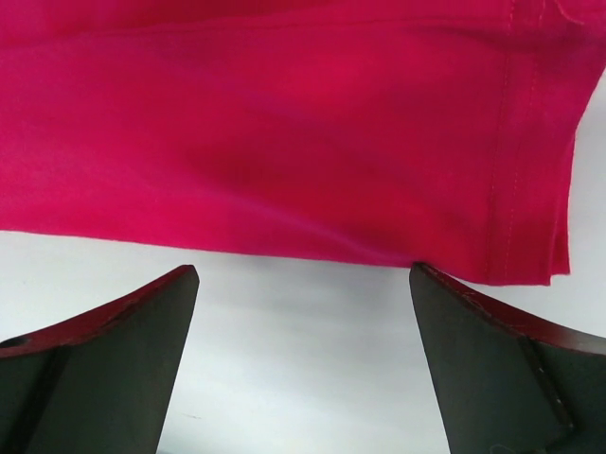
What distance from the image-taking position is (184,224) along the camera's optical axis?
21.1cm

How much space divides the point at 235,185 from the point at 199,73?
0.171 ft

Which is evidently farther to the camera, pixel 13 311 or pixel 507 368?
pixel 13 311

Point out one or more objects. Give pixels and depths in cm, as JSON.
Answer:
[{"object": "stitched hem", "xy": [511, 189], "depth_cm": 13.4}]

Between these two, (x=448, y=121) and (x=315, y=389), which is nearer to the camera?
(x=448, y=121)

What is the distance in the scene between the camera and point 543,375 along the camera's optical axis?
6.7 centimetres

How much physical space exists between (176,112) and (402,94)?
104 millimetres

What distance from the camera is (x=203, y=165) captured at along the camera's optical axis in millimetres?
180

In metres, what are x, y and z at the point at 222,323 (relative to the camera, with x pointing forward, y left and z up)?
(0.252, 0.057, -0.063)

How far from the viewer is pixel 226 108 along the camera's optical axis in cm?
16.3

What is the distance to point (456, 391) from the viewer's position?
0.346 ft

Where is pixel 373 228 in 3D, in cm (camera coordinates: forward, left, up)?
(16.3, -3.0, 0.1)

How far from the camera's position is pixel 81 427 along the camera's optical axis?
0.245 ft

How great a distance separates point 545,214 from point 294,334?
152mm

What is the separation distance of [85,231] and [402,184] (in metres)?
0.209

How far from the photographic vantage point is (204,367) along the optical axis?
29.5cm

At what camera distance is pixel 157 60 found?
16.2cm

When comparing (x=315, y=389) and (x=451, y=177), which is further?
(x=315, y=389)
